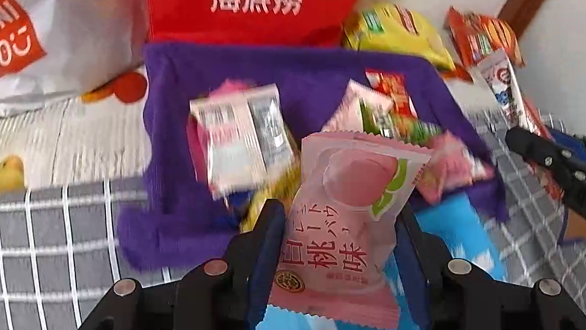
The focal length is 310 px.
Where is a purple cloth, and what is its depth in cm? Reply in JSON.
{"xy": [184, 228], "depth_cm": 18.9}
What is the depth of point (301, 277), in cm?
9.8
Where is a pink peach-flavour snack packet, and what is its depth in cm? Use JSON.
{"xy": [360, 179], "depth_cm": 10.0}
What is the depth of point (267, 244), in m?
0.088
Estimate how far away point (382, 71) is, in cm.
39.0
